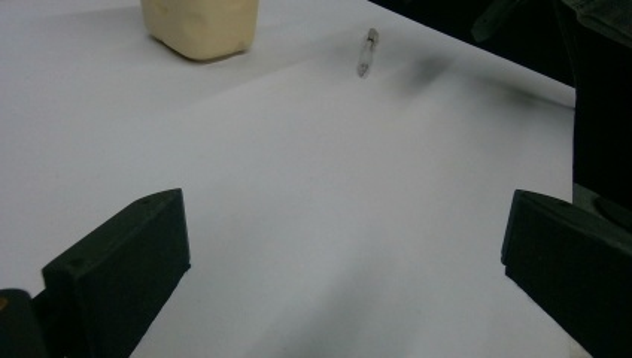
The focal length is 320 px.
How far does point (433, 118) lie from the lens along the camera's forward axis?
31.6 cm

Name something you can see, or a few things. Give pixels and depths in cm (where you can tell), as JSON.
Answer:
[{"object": "cup", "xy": [200, 26], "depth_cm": 26.1}, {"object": "clear pen", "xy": [365, 51]}]

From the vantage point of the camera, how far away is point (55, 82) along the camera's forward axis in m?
0.227

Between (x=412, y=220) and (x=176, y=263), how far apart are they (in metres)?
0.161

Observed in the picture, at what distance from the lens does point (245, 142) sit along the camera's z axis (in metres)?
0.228

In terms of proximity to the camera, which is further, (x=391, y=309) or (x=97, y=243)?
(x=391, y=309)

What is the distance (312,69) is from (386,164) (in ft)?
0.477

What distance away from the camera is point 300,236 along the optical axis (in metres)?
0.181

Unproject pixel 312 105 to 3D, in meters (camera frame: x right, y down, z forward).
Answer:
(-0.002, -0.064, 0.284)

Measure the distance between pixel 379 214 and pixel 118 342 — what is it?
0.542ft

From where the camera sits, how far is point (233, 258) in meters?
0.162

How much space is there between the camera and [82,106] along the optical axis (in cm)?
21.6

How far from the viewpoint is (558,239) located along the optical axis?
0.234 feet

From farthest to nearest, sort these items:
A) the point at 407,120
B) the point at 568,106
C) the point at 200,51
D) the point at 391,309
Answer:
1. the point at 568,106
2. the point at 407,120
3. the point at 200,51
4. the point at 391,309

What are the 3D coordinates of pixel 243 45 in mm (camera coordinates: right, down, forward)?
(-68, -128, 310)

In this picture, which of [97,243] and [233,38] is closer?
[97,243]

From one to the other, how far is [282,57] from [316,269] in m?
0.244

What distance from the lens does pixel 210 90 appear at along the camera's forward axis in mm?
264
